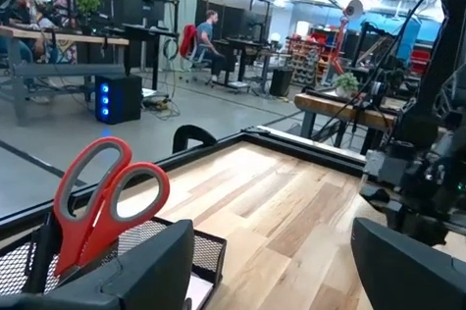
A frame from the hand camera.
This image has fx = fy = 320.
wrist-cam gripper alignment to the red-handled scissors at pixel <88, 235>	123 mm left and 58 mm down
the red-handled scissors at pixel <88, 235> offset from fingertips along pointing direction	98 mm
